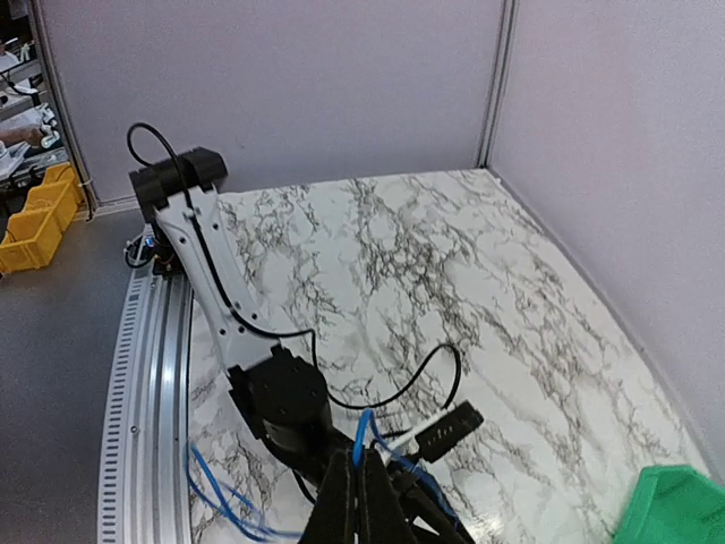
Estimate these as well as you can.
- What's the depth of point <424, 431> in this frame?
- Around 0.277 m
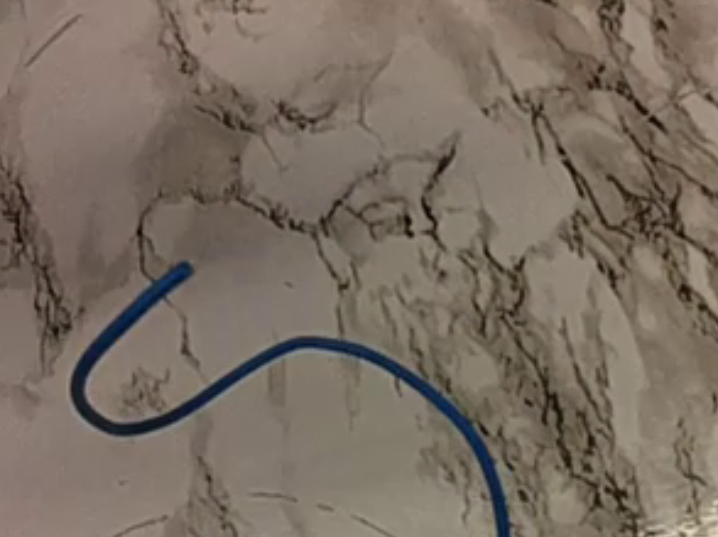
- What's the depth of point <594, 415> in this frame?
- Around 0.202 m
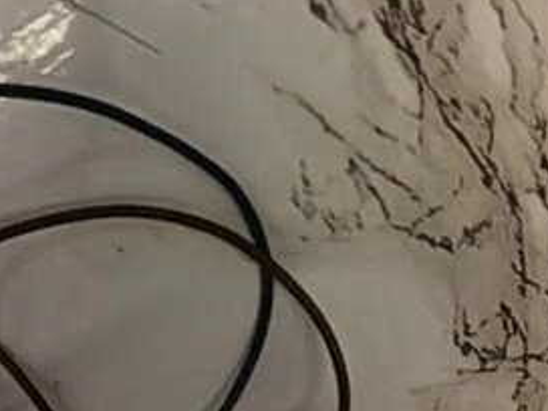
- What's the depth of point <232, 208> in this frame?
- Around 0.108 m
